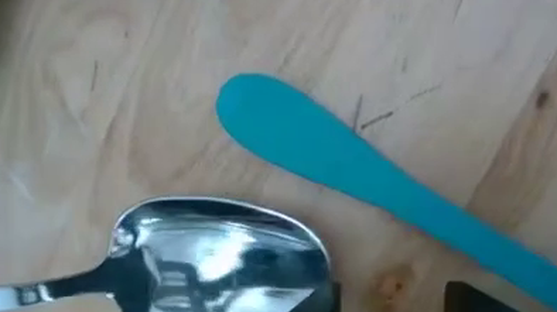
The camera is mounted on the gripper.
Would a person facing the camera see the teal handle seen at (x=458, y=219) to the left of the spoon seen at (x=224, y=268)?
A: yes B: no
A
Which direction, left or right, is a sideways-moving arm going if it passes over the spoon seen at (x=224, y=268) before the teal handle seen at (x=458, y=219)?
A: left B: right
B
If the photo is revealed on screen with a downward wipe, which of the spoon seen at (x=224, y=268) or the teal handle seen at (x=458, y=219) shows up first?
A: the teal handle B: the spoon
A
